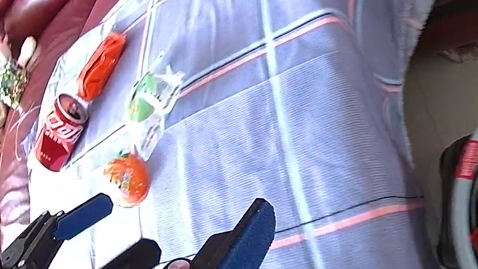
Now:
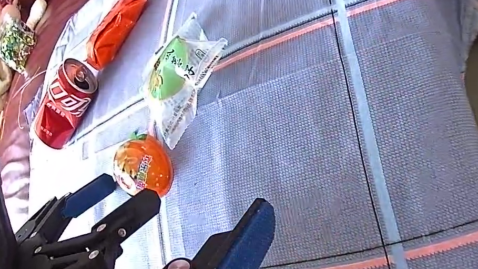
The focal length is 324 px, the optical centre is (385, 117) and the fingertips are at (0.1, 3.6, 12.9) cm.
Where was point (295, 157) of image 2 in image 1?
[235, 160]
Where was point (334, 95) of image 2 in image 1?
[262, 110]
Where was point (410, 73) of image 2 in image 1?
[317, 88]
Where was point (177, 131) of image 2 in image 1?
[150, 147]
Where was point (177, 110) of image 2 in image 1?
[149, 131]
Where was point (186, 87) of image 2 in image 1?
[156, 112]
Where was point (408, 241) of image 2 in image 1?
[316, 221]
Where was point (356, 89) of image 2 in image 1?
[277, 104]
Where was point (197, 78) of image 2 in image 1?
[164, 104]
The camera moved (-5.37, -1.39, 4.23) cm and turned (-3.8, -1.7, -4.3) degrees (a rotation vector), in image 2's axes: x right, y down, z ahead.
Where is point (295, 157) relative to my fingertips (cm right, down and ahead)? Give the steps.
Match in image 1: (235, 160)
Lens distortion: too large to triangulate
Estimated depth ≈ 18.2 cm
Right of the camera ≈ -5.2 cm
Down from the camera ≈ 2.3 cm
From the fingertips = (right, down, depth) − fingertips = (-5.2, 2.3, 18.2) − (0.1, 3.6, 12.9) = (-5.3, -1.3, 5.3) cm
Between the fingers? no
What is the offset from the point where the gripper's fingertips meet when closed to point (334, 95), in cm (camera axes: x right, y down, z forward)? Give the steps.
Match in image 1: (262, 110)
Lens distortion: too large to triangulate
Estimated depth ≈ 18.8 cm
Right of the camera = (x − centre x) × depth ÷ focal length = (334 − 385) × 18.8 ÷ 324 = -3.0 cm
Down from the camera = (y − centre y) × depth ÷ focal length = (95 − 117) × 18.8 ÷ 324 = -1.3 cm
From the fingertips = (right, down, depth) − fingertips = (-3.0, -1.3, 18.8) − (0.1, 3.6, 12.9) = (-3.1, -4.9, 5.9) cm
Between the fingers? no
